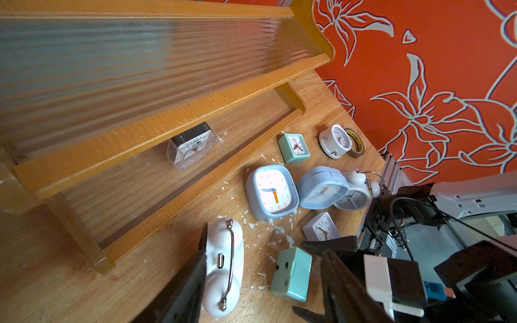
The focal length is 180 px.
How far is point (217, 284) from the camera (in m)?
0.17
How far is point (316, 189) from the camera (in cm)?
33.7
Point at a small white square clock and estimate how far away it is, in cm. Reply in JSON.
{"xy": [320, 230], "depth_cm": 35.5}
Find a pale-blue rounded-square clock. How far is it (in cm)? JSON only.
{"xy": [271, 192], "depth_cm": 33.5}
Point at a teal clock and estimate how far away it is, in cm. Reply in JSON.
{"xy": [291, 143], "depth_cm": 42.2}
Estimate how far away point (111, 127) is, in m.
0.13
